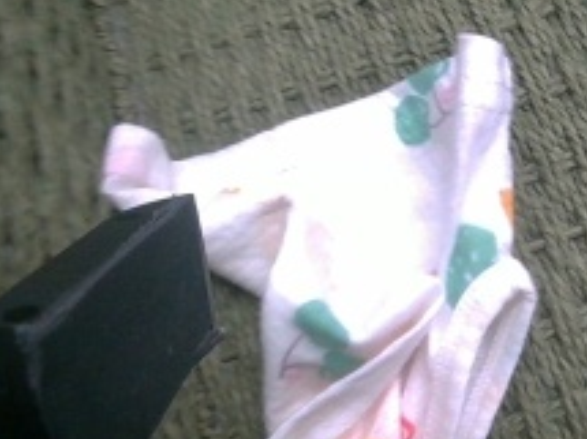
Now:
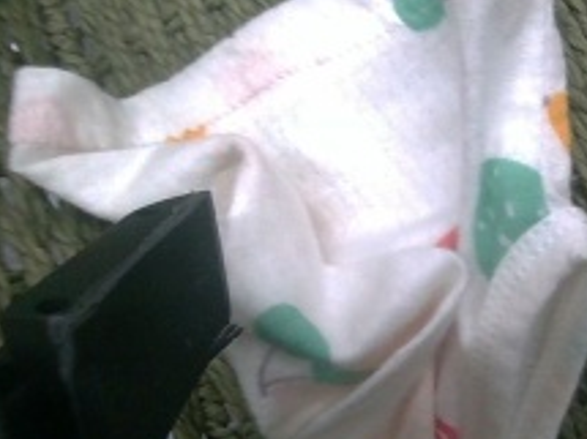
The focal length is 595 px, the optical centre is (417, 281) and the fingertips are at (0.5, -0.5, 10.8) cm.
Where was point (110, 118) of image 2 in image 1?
[168, 171]
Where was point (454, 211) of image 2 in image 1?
[431, 261]
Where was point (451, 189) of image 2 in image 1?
[427, 250]
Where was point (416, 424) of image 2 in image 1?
[386, 418]
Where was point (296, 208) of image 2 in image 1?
[319, 248]
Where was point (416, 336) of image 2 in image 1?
[403, 336]
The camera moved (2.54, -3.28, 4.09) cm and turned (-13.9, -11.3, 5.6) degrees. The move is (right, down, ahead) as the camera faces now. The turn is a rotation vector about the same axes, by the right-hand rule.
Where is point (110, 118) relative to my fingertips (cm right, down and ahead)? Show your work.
In image 1: (168, 171)
Lens distortion: small
With the camera's turn undone = (168, 171) rotated by (13.9, 11.3, -5.6) degrees = (268, 44)
Disparity in x = 268 - 110 = 158 px
Pixels from centre = 268 - 417 = -149 px
Depth = (focal length × move right - pixels from centre × move ahead) / disparity = (595 × 2.54 - (-149) × 4.09) / 158 = (1511.3 - (-609.41)) / 158 = 2120.71 / 158 = 13.4 cm
Right of the camera = (x - centre x) × depth / focal length = (110 - 417) × 13.4 / 595 = -6.9 cm
Down from the camera = (y - centre y) × depth / focal length = (118 - 281) × 13.4 / 595 = -3.7 cm
From the fingertips = (right, down, depth) - fingertips = (-6.9, -3.7, 13.4) - (0.5, -0.5, 10.8) = (-7.4, -3.2, 2.6) cm
If I closed now, would that point be between the fingertips? no
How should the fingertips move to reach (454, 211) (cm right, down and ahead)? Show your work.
In image 1: (431, 261)
Lens distortion: small
With the camera's turn undone = (431, 261) rotated by (13.9, 11.3, -5.6) degrees = (544, 102)
Disparity in y = 102 - 211 = -109 px
Pixels from centre = 102 - 281 = -179 px
Depth = (focal length × move down - pixels from centre × move ahead) / disparity = (595 × (-3.28) - (-179) × 4.09) / (-109) = (-1951.6 - (-732.11)) / (-109) = -1219.49 / (-109) = 11.2 cm
Right of the camera = (x - centre x) × depth / focal length = (454 - 417) × 11.2 / 595 = 0.7 cm
Down from the camera = (y - centre y) × depth / focal length = (211 - 281) × 11.2 / 595 = -1.3 cm
From the fingertips = (right, down, depth) - fingertips = (0.7, -1.3, 11.2) - (0.5, -0.5, 10.8) = (0.2, -0.8, 0.4) cm
If I closed now, would that point be between the fingertips? maybe
